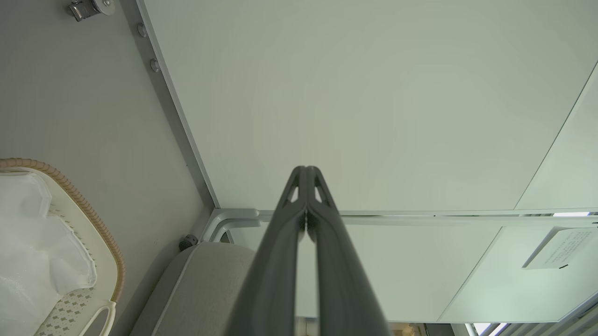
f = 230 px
### Tell me the distance from the camera to the point at (204, 113). [centimeters] Tell me briefly.
About 69.1 cm from the camera.

### What distance separates the point at (421, 98) from the point at (198, 184) (centimeters)? Tell me briefly.
Straight line: 84.0 cm.

### How much distance separates the camera from the point at (264, 159) (centimeters)? Answer in a sentence.
That's 77.5 cm.

### Tell me the distance between the point at (449, 132) and the point at (406, 20). [centimeters] Tell me briefly.
roughly 33.5 cm

### Please report the distance between the lens and the point at (198, 184). [centimeters] Answer in a sentence.
The camera is 92.0 cm from the point at (198, 184).

### Say how far the point at (264, 159) is from the point at (204, 113). [centimeters] Answer in a sentence.
That's roughly 23.7 cm.

### Which sits further from the lens, the point at (406, 20) or the point at (450, 150)? Answer in a sentence.
The point at (450, 150) is further.

### What distance is the point at (421, 98) from the camera at (centimeters)? Answer in a sentence.
It's about 60.1 cm away.

